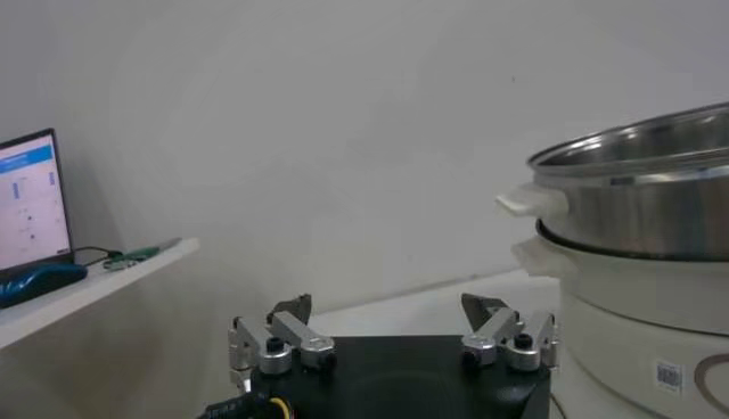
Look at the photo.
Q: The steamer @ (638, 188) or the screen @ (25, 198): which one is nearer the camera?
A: the steamer
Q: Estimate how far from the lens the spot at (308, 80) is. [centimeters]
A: 65.1cm
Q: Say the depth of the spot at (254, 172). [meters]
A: 0.690m
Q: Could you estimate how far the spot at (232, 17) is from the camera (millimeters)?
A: 644mm
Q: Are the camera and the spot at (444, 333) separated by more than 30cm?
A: yep
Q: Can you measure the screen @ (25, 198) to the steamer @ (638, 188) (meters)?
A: 0.899m
